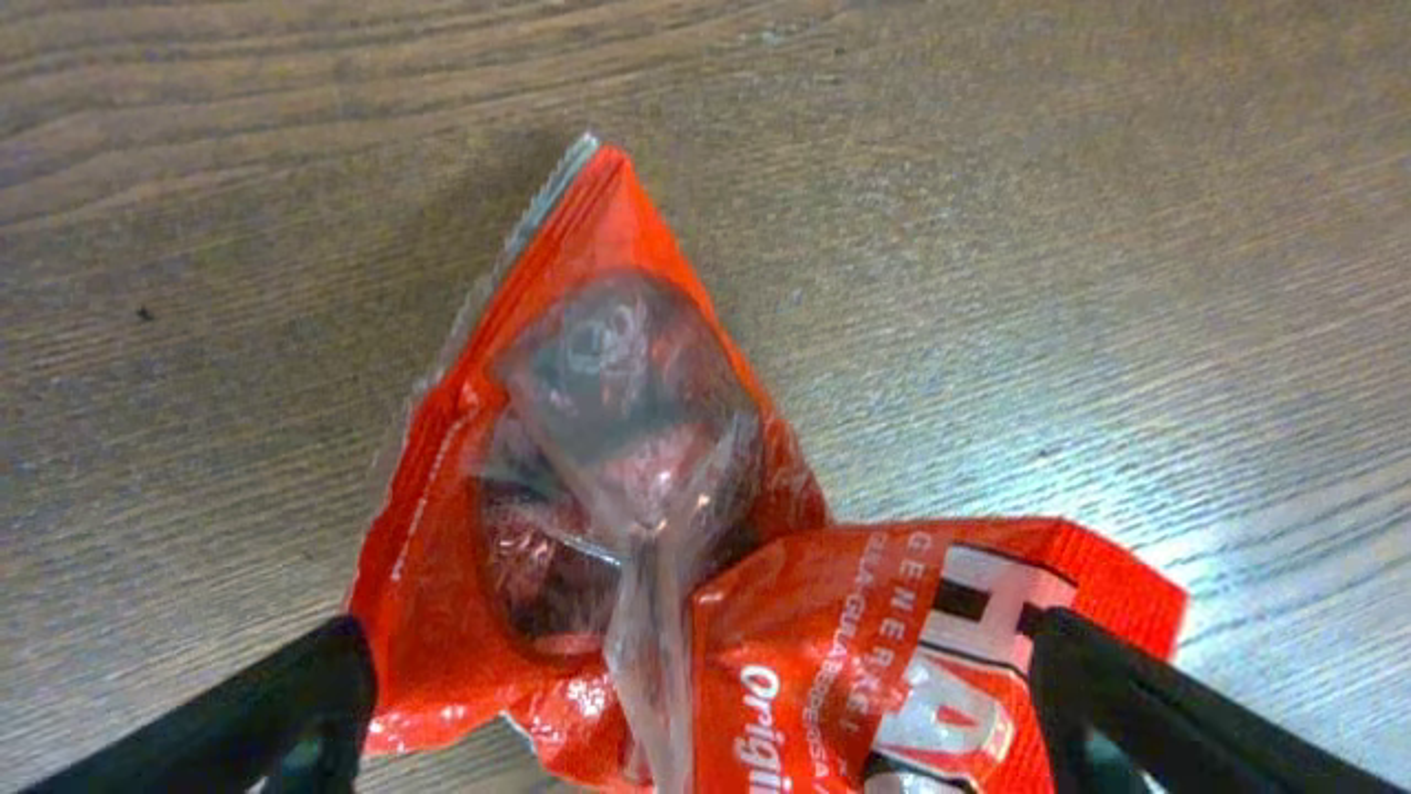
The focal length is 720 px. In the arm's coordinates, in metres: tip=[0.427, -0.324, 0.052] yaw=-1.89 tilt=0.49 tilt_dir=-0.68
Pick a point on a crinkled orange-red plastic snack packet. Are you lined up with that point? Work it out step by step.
Crinkled orange-red plastic snack packet: pixel (596, 508)
Spot straight below the gripper: (693, 640)
Offset right in the image ≈ -0.013 m
Offset up in the image ≈ 0.018 m
Image right, in the arm's axes = (cos(yaw), sin(yaw)) = (cos(-1.89), sin(-1.89)) = (-0.314, -0.949)
Image up, in the arm's axes = (-sin(yaw), cos(yaw)) = (0.949, -0.314)
Move = offset right × image right + offset up × image up = -0.013 × (-0.314, -0.949) + 0.018 × (0.949, -0.314) = (0.021, 0.007) m
Goal = tip + move = (0.427, -0.324) + (0.021, 0.007) = (0.448, -0.317) m
Distance to move = √(0.021² + 0.007²) = 0.022 m
Lined up (within 0.02 m)? 0.022 ≥ 0.02, so no
